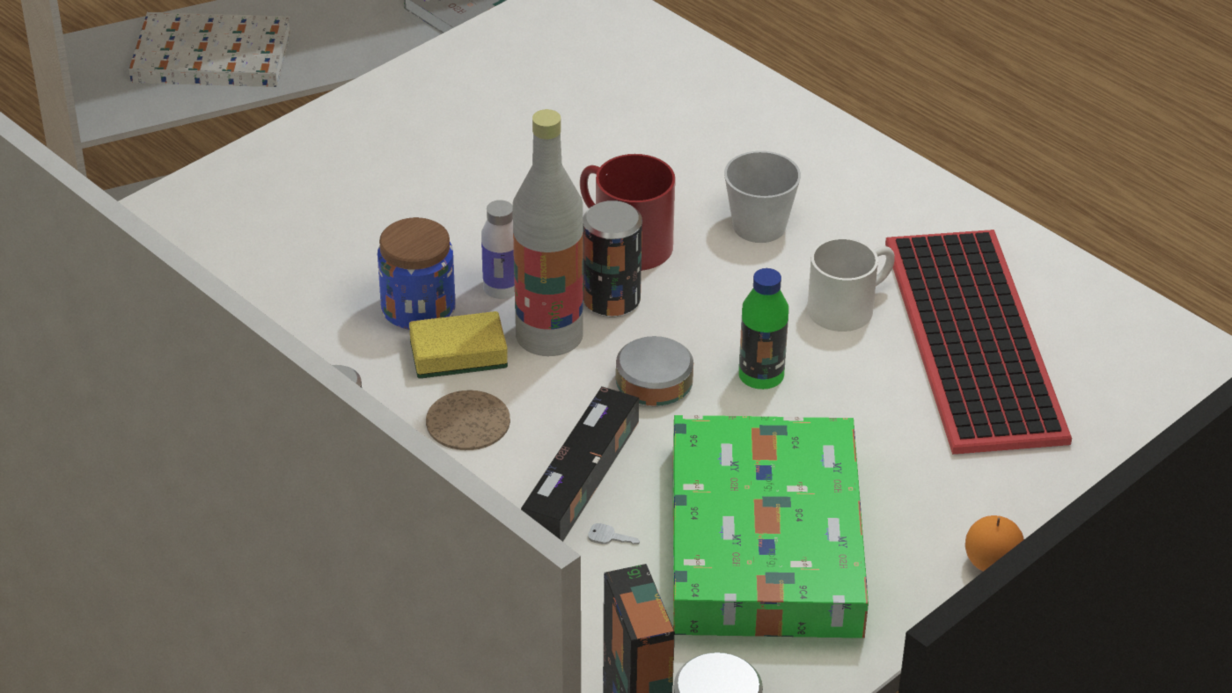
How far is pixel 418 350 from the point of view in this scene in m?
2.75

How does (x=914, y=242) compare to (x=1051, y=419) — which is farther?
(x=914, y=242)

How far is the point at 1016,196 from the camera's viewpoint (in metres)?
4.13

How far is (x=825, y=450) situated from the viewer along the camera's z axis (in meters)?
2.61

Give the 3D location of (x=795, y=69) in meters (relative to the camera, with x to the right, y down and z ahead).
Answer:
(0.315, -0.485, 4.392)

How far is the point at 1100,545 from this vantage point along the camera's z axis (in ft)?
6.42

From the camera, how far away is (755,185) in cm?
297.2

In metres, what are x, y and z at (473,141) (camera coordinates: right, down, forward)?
(-0.176, -0.253, 3.092)

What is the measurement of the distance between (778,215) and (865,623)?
621mm

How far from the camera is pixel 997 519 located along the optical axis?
8.265ft

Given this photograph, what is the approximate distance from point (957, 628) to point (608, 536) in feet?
2.59

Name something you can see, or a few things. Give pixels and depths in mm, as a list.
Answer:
- mug (845, 282): 2782 mm
- bottle (764, 331): 2700 mm

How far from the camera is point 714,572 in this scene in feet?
8.13

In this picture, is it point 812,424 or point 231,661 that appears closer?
point 231,661

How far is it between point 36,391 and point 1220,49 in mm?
2604

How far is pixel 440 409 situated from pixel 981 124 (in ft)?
5.94

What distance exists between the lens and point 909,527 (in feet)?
8.53

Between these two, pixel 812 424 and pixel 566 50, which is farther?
pixel 566 50
